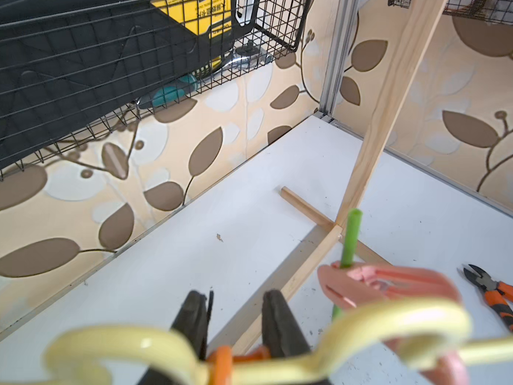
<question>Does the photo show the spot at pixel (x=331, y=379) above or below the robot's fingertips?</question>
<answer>Below.</answer>
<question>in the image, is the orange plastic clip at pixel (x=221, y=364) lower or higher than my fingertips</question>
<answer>Lower.</answer>
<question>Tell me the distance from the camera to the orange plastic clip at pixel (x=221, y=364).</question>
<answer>Around 6.5 cm.</answer>
